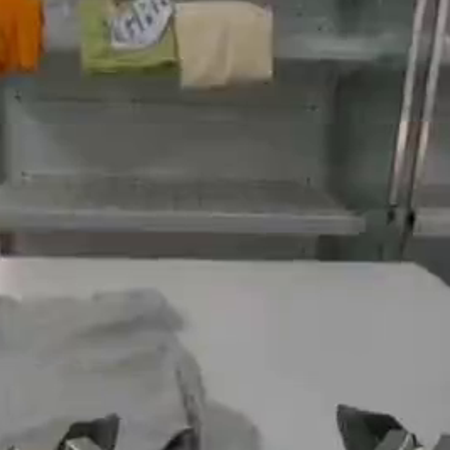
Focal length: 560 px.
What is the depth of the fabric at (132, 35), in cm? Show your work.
Actual size ≈ 18.1 cm
Opposite edges: (81, 35), (174, 35)
Apparent size = 174 - 81 = 93 px
Distance from the camera = focal length * actual size / apparent size = 560 * 18.1 / 93 = 109.0 cm
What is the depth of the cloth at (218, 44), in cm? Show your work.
Actual size ≈ 18.7 cm
Opposite edges: (177, 44), (272, 44)
Apparent size = 272 - 177 = 95 px
Distance from the camera = focal length * actual size / apparent size = 560 * 18.7 / 95 = 110.2 cm
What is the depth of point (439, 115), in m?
1.520
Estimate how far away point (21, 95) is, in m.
1.466
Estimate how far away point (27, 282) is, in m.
0.616
